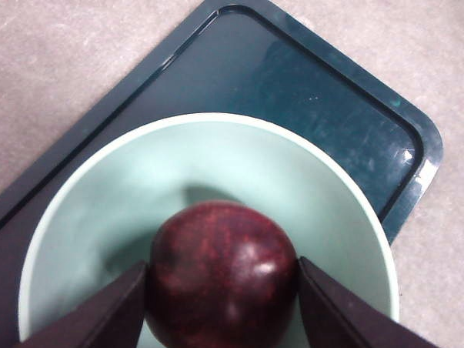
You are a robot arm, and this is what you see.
Fingertips to the plum at <221, 281>, what's the distance? (Unit: millimeters) Digits only. 17
